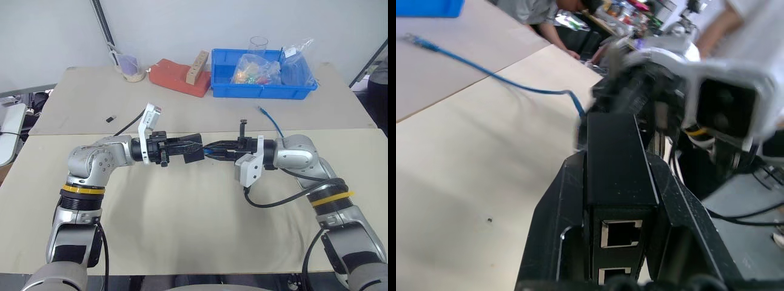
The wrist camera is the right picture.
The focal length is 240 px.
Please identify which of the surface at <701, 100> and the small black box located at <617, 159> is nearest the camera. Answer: The small black box located at <617, 159>.
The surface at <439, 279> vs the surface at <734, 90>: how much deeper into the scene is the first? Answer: Around 2.4 centimeters.
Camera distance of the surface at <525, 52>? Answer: Around 54.1 centimeters.
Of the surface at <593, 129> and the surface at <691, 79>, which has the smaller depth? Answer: The surface at <593, 129>.
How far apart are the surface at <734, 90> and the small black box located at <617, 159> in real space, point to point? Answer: Around 10.2 centimeters.
